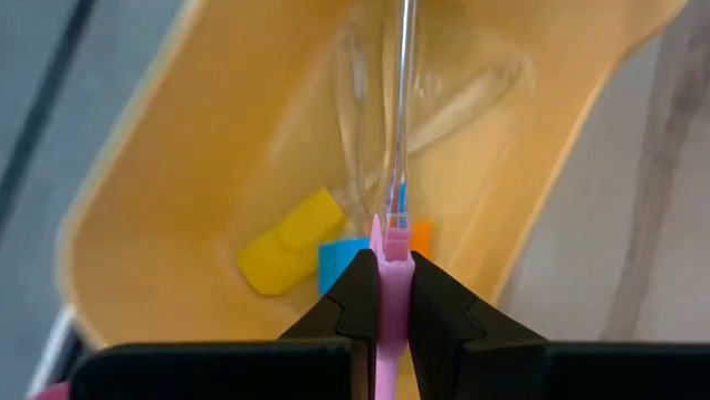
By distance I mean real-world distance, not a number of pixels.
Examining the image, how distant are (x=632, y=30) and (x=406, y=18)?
101 mm

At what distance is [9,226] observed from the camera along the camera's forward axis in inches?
8.58

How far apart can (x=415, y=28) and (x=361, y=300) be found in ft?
0.542

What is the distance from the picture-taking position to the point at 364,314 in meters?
0.067

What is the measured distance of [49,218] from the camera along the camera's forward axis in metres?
0.215

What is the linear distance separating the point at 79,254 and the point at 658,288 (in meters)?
0.242

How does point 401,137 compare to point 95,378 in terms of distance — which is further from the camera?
point 401,137

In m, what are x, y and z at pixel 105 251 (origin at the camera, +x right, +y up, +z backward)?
(-0.089, -0.018, -0.128)

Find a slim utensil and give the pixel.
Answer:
(390, 222)

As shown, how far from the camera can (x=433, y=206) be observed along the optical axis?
0.601ft

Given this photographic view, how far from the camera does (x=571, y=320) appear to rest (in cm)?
17.1

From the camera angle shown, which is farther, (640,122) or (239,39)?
(640,122)

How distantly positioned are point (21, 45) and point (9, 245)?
129 millimetres

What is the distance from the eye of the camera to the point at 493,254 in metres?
0.146

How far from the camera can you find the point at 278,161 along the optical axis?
0.194m

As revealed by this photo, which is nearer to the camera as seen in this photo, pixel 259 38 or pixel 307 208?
pixel 259 38

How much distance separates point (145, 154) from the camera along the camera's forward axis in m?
0.131

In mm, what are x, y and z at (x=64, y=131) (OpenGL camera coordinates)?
(-177, 42, -219)
